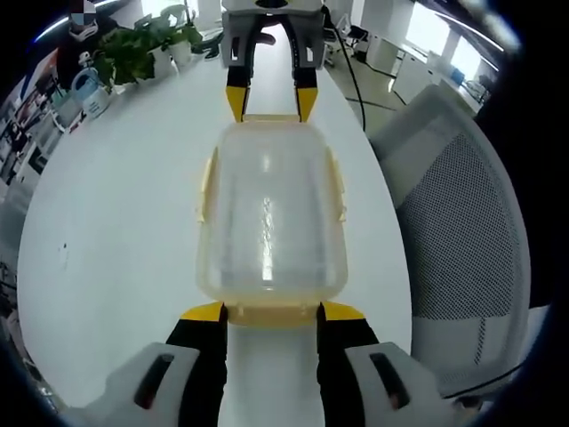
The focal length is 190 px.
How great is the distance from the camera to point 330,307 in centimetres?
9.8

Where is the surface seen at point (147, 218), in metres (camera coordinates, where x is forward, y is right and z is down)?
(0.215, -0.184, 0.004)

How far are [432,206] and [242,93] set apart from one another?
288 millimetres

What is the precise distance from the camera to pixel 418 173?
0.230 metres

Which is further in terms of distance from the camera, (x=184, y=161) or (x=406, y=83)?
(x=406, y=83)

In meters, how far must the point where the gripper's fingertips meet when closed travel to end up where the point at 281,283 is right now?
0.051

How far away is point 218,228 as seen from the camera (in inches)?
7.48

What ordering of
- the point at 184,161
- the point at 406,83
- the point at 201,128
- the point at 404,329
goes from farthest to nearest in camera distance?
the point at 406,83 → the point at 201,128 → the point at 184,161 → the point at 404,329

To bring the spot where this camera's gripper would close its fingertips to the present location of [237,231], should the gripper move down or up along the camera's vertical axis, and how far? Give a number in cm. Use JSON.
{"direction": "up", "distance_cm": 3.4}

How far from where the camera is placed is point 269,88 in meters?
0.352

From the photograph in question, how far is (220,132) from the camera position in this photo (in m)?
0.284

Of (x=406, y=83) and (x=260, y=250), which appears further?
(x=406, y=83)

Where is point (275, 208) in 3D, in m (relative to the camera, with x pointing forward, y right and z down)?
(0.205, -0.005, -0.007)

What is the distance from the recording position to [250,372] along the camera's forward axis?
14.7 cm

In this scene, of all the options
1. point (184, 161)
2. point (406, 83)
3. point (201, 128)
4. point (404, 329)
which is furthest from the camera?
point (406, 83)

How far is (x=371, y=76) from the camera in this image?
2138mm

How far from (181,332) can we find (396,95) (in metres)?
3.131

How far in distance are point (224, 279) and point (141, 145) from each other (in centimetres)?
30.9

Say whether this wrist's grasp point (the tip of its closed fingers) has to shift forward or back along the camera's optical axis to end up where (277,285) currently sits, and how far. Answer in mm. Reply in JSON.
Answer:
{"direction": "forward", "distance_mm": 48}

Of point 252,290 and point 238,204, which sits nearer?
point 252,290

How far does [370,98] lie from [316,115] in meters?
2.179

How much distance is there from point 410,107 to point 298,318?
0.326 m

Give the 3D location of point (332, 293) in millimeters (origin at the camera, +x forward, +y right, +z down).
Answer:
(177, 54, 80)

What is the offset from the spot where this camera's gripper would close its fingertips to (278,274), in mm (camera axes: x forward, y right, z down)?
(52, 2, 7)

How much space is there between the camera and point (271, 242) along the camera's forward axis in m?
0.190

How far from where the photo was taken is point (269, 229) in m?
0.196

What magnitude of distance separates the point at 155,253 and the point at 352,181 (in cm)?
28.3
